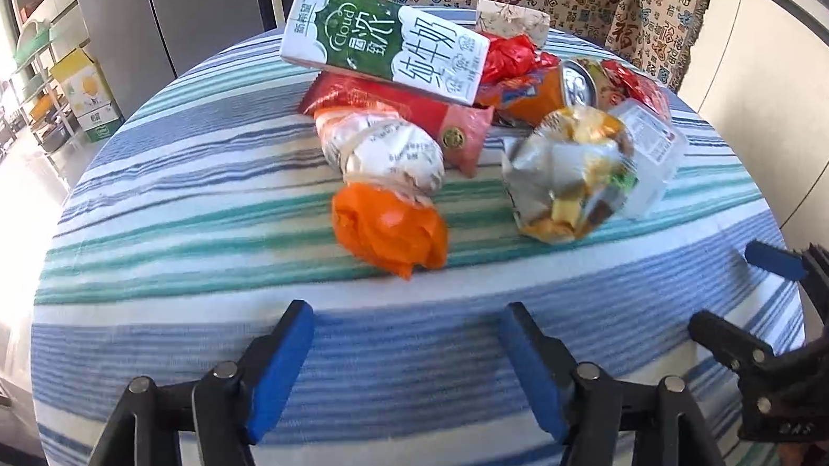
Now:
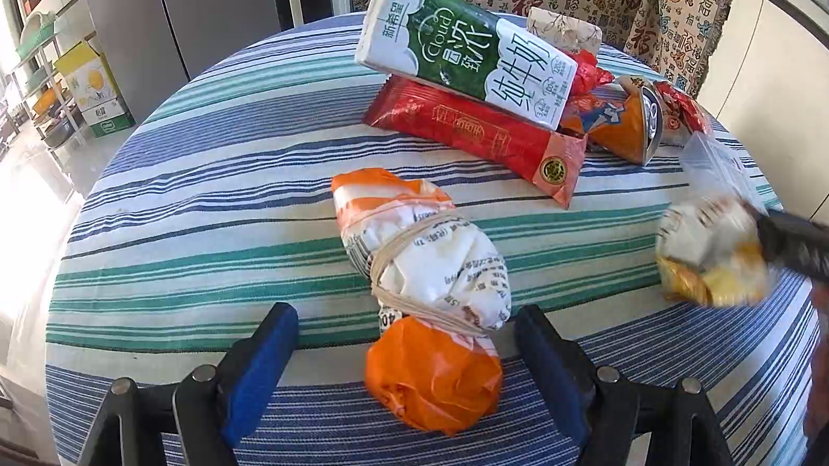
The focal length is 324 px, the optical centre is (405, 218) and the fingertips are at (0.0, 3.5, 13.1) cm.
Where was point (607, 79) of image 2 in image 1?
[550, 62]
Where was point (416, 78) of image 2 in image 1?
[327, 66]
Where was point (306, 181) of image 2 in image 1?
[241, 163]
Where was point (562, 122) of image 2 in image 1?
[481, 98]
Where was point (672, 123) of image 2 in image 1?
[614, 99]
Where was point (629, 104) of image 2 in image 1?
[547, 75]
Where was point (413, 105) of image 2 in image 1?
[333, 93]
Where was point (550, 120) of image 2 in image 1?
[465, 95]
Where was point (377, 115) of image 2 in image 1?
[307, 105]
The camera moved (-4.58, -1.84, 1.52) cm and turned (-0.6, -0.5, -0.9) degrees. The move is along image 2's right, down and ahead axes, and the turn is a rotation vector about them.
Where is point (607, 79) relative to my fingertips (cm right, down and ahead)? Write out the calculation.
Match in image 1: (550, 62)
Lens distortion: too large to triangulate
Depth ~ 23.6 cm
Right of the camera ~ 18.7 cm
Down from the camera ~ -12.9 cm
From the fingertips = (right, down, depth) - fingertips = (18.7, -12.9, 23.6) - (0.0, 3.5, 13.1) = (18.7, -16.4, 10.5) cm
Would closing now pinch that exact spot? no
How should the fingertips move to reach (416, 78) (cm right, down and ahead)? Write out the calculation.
Match in image 1: (327, 66)
Lens distortion: too large to triangulate
Depth ~ 14.3 cm
Right of the camera ~ 0.5 cm
Down from the camera ~ -6.6 cm
From the fingertips = (right, down, depth) - fingertips = (0.5, -6.6, 14.3) - (0.0, 3.5, 13.1) = (0.5, -10.1, 1.2) cm
Would closing now pinch that exact spot? no
